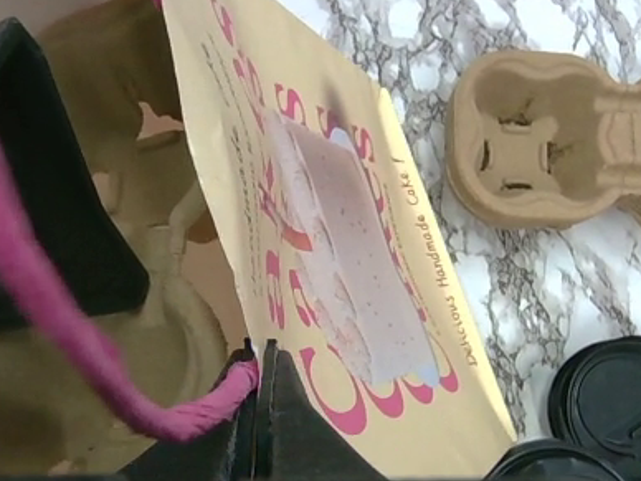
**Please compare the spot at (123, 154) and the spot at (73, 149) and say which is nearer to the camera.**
The spot at (73, 149)

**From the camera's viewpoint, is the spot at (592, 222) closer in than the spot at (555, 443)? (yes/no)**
No

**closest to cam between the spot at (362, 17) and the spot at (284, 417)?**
The spot at (284, 417)

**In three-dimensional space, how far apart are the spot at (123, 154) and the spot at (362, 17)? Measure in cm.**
27.6 centimeters

